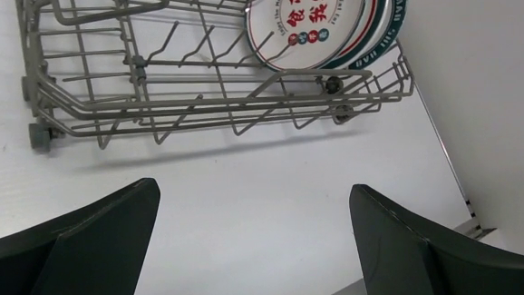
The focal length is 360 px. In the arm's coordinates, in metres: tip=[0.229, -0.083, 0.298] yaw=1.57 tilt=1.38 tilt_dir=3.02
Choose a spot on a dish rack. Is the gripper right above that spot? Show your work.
Dish rack: pixel (140, 38)
Going straight down, the gripper lands at: (115, 267)
Error right in the picture ~ -0.025 m, ignoring height (the point only appears right of the landing spot because of the viewpoint)
Error up in the picture ~ 0.289 m
Picture right, in the arm's axes = (cos(yaw), sin(yaw)) = (cos(1.57), sin(1.57)) = (0.001, 1.000)
Picture up, in the arm's axes = (-sin(yaw), cos(yaw)) = (-1.000, 0.001)
Move = error right * picture right + error up * picture up = -0.025 * (0.001, 1.000) + 0.289 * (-1.000, 0.001) = (-0.289, -0.025) m
Goal = tip + move = (0.229, -0.083) + (-0.289, -0.025) = (-0.060, -0.108) m
Distance to move = sqrt((-0.289)**2 + (-0.025)**2) = 0.290 m
Lined up (within 0.02 m)? 0.290 >= 0.02, so no
